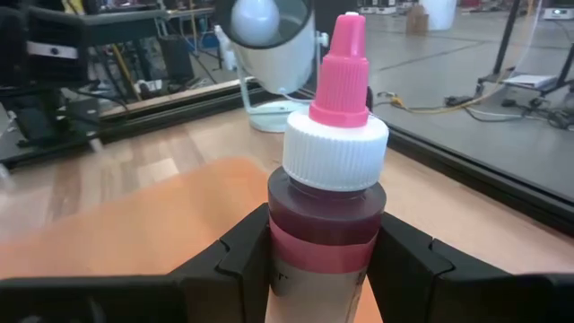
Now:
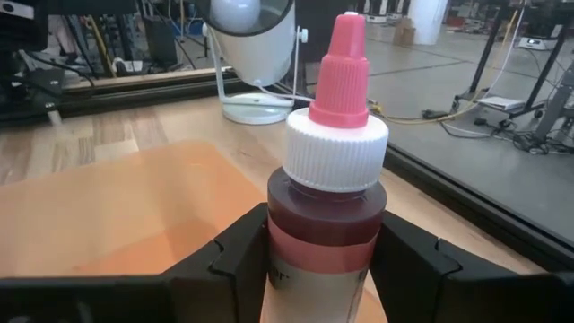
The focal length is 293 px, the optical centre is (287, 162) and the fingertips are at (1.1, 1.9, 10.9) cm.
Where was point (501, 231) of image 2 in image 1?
[552, 217]
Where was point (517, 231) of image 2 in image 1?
[568, 215]
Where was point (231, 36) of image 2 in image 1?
[254, 49]
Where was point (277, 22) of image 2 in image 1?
[298, 31]
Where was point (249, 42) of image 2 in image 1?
[272, 53]
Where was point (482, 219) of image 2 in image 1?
[529, 206]
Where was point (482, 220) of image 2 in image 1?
[530, 207]
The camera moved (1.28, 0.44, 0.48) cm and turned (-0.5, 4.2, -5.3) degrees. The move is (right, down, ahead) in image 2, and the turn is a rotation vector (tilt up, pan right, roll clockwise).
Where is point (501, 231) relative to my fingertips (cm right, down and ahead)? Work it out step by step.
Match in image 1: (552, 217)
Lens distortion: small
Corrected for the turn = (552, 217) rotated by (0.5, -4.2, 5.3) degrees = (509, 233)
Parallax in x = 509 - 501 = 8 px, too small to triangulate
Estimated depth ≈ 22.9 cm
Right of the camera ≈ 17.0 cm
Down from the camera ≈ 5.4 cm
From the fingertips = (right, down, depth) - fingertips = (17.0, 5.4, 22.9) - (1.1, 1.9, 10.9) = (15.9, 3.5, 12.0) cm
Between the fingers? no
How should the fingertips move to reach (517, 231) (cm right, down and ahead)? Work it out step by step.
Match in image 1: (568, 215)
Lens distortion: small, but the shift is too small to rely on once the turn is undone
Estimated depth ≈ 22.1 cm
Right of the camera ≈ 17.6 cm
Down from the camera ≈ 5.3 cm
From the fingertips = (right, down, depth) - fingertips = (17.6, 5.3, 22.1) - (1.1, 1.9, 10.9) = (16.5, 3.4, 11.2) cm
Between the fingers? no
